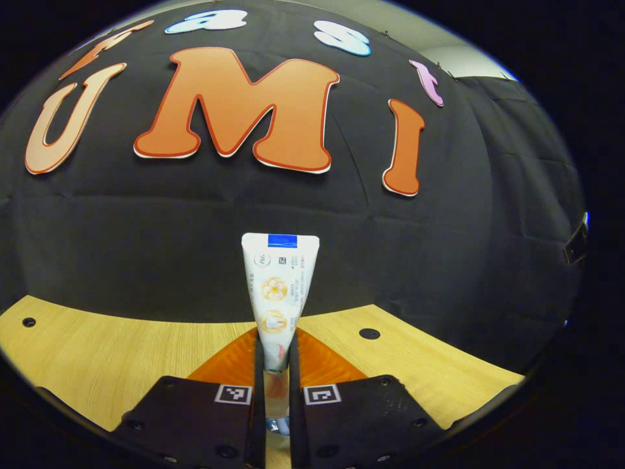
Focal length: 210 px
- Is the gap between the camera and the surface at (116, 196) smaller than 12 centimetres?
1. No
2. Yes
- 1.
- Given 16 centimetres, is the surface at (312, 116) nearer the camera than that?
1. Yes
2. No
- 2.
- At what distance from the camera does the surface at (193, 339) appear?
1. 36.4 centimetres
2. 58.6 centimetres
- 1.
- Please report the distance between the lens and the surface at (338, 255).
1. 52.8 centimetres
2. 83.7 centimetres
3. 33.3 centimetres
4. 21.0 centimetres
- 1.
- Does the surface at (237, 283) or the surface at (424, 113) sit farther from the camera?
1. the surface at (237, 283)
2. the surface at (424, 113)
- 2.
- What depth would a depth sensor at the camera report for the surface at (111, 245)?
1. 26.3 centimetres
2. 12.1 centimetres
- 1.
